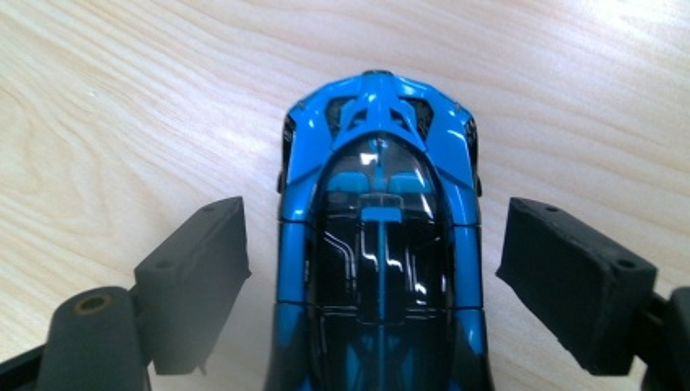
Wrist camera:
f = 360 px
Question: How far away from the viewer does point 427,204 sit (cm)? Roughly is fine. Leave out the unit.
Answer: 9

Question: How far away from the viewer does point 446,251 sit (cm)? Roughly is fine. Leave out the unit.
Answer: 9

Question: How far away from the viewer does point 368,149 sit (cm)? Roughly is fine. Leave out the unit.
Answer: 9

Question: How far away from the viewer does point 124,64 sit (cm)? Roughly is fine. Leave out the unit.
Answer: 16

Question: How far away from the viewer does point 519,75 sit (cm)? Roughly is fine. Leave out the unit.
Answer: 15

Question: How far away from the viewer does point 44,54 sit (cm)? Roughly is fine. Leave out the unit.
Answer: 17

